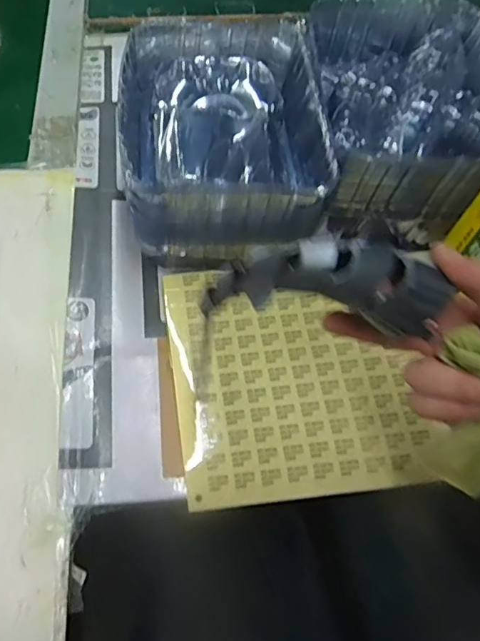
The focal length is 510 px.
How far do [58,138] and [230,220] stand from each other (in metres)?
0.259

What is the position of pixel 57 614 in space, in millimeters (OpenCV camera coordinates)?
(-121, 190, 342)

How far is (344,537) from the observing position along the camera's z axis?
0.541m

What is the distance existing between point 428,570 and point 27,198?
52.3cm

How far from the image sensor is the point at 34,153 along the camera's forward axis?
51.2 centimetres

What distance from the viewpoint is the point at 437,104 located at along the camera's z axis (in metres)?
0.422

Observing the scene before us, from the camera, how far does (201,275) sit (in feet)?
1.479

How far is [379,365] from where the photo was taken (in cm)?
44.4

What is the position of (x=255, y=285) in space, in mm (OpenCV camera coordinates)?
(7, -20, 278)

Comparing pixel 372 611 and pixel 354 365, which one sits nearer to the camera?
pixel 354 365

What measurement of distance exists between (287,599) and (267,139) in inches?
16.24

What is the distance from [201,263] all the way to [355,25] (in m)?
0.296

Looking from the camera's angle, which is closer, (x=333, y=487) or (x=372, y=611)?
(x=333, y=487)

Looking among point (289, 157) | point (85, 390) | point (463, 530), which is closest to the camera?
point (85, 390)

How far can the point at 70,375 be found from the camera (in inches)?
16.08

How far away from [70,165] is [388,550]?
496mm

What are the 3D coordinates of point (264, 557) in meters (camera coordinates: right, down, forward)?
(0.019, 0.224, 0.528)

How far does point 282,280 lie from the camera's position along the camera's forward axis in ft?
0.910

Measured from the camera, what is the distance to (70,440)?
387 mm

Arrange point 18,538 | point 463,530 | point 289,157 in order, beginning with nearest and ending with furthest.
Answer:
1. point 18,538
2. point 289,157
3. point 463,530

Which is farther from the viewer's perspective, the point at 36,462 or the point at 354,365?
the point at 354,365

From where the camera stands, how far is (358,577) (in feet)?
1.703

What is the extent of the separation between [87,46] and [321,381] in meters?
0.504
